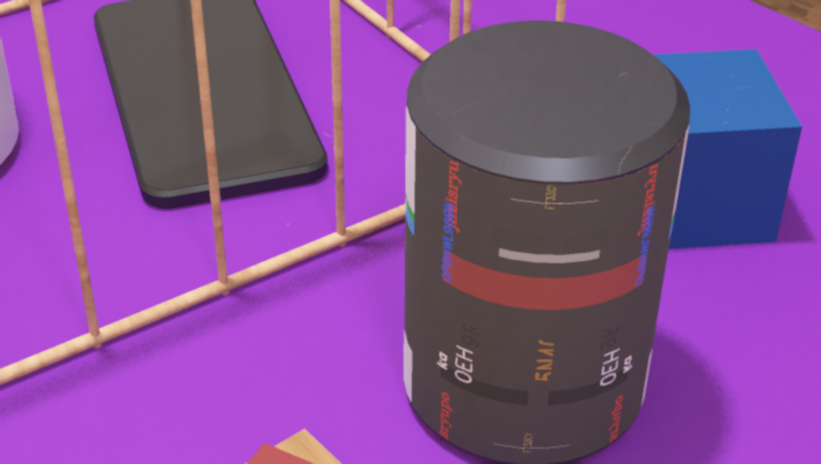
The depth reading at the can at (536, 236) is 34.6cm.
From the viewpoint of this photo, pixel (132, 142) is 51.5cm away.
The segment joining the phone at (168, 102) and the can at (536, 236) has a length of 23.3cm.
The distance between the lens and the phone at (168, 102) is 53.6cm.
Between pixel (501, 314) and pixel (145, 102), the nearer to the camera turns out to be pixel (501, 314).
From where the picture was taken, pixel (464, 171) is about 34.2cm away.
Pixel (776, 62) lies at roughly 57.9cm from the camera.
